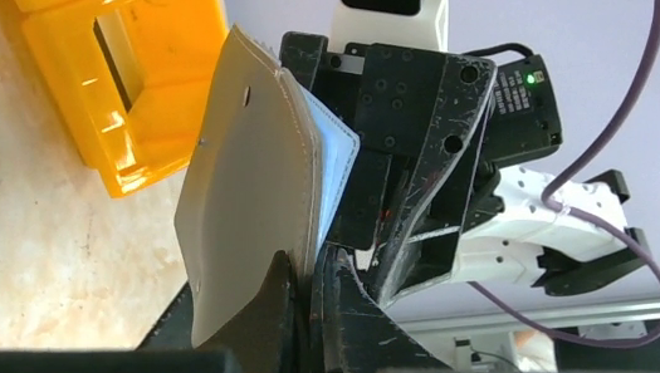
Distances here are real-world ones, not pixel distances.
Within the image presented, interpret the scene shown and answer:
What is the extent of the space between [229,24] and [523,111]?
60.7 cm

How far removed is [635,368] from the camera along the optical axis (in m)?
1.018

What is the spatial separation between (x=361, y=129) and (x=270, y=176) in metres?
0.126

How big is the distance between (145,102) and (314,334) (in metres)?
0.378

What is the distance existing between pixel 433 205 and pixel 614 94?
0.702 meters

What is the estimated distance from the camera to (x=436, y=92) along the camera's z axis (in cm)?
25.5

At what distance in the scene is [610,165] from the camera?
86.0cm

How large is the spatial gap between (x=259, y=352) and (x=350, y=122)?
205mm

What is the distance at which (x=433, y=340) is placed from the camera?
3.596 ft

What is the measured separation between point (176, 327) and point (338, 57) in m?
0.300

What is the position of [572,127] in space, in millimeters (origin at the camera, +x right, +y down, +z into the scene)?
(372, -91, 843)

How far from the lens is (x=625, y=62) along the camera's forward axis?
2.661 feet

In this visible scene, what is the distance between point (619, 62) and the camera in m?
0.811

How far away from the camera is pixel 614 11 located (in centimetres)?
78.8

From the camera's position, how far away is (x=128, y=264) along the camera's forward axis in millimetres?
399

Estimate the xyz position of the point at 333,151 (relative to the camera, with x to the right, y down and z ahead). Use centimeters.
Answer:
(0.1, -0.9, 13.3)

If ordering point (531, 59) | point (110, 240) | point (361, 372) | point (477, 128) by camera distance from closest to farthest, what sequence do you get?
point (361, 372)
point (477, 128)
point (531, 59)
point (110, 240)

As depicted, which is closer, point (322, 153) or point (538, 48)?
point (322, 153)

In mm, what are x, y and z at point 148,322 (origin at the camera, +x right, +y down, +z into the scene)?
(-143, 107, 422)

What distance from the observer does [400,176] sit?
26.6 cm

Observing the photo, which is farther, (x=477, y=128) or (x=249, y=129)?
(x=477, y=128)

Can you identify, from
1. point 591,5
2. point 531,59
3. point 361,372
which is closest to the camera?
point 361,372

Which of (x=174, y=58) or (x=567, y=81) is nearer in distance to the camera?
(x=174, y=58)
